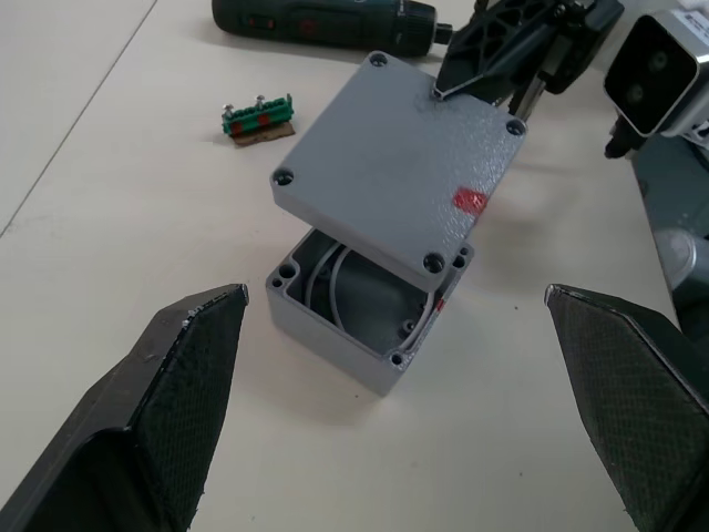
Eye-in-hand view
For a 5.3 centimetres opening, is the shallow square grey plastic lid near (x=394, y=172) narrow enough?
no
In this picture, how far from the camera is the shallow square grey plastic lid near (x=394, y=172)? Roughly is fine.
16 centimetres
